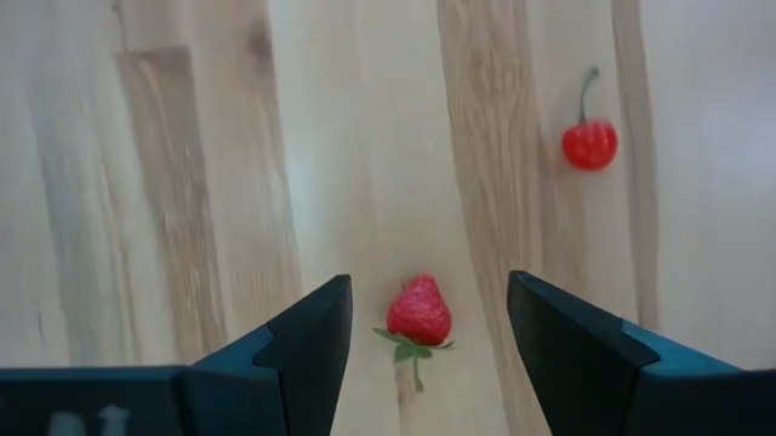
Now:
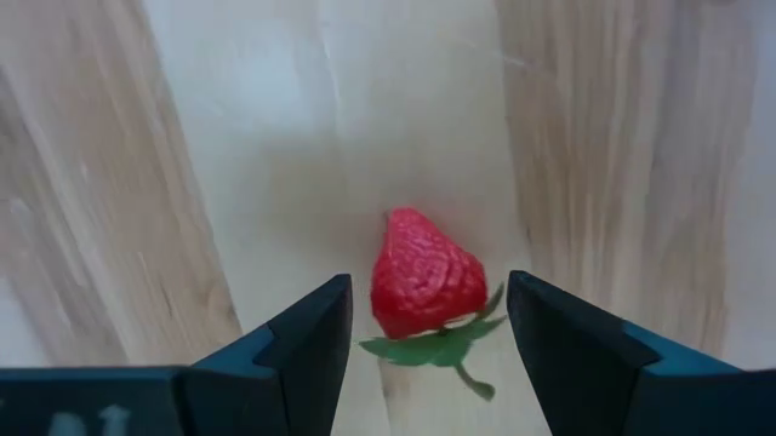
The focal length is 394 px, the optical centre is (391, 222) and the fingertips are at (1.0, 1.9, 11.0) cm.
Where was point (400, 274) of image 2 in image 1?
[411, 306]
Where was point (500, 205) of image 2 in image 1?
[464, 275]
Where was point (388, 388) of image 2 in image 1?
[401, 395]
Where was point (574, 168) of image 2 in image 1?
[501, 255]
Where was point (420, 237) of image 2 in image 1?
[420, 289]
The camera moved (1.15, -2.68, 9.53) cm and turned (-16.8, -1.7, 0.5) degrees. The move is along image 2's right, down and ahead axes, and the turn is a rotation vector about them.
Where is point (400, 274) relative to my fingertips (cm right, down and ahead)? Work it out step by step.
Same point in image 1: (411, 306)
Lens distortion: small
Corrected for the turn = (411, 306) rotated by (16.8, 1.7, -0.5) degrees = (423, 189)
Parallax in y = 189 - 274 = -85 px
Pixels from centre = 189 - 222 = -33 px
Depth = (focal length × move down - pixels from centre × move ahead) / parallax = (394 × (-2.68) - (-33) × 9.53) / (-85) = (-1055.92 - (-314.49)) / (-85) = -741.43 / (-85) = 8.7 cm
Right of the camera = (x - centre x) × depth / focal length = (400 - 391) × 8.7 / 394 = 0.2 cm
Down from the camera = (y - centre y) × depth / focal length = (274 - 222) × 8.7 / 394 = 1.1 cm
Offset = (right, down, depth) - fingertips = (0.2, 1.1, 8.7) - (1.0, 1.9, 11.0) = (-0.8, -0.8, -2.3) cm
Between the fingers? maybe
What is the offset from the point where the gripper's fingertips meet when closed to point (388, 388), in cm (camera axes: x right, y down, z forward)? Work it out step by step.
Same point in image 1: (401, 395)
Lens distortion: small
Corrected for the turn = (401, 395) rotated by (16.8, 1.7, -0.5) degrees = (412, 270)
Parallax in y = 270 - 388 = -118 px
Pixels from centre = 270 - 222 = 48 px
Depth = (focal length × move down - pixels from centre × move ahead) / parallax = (394 × (-2.68) - 48 × 9.53) / (-118) = (-1055.92 - 457.44) / (-118) = -1513.36 / (-118) = 12.8 cm
Right of the camera = (x - centre x) × depth / focal length = (388 - 391) × 12.8 / 394 = -0.1 cm
Down from the camera = (y - centre y) × depth / focal length = (388 - 222) × 12.8 / 394 = 5.4 cm
Offset = (right, down, depth) - fingertips = (-0.1, 5.4, 12.8) - (1.0, 1.9, 11.0) = (-1.1, 3.5, 1.8) cm
Between the fingers? no
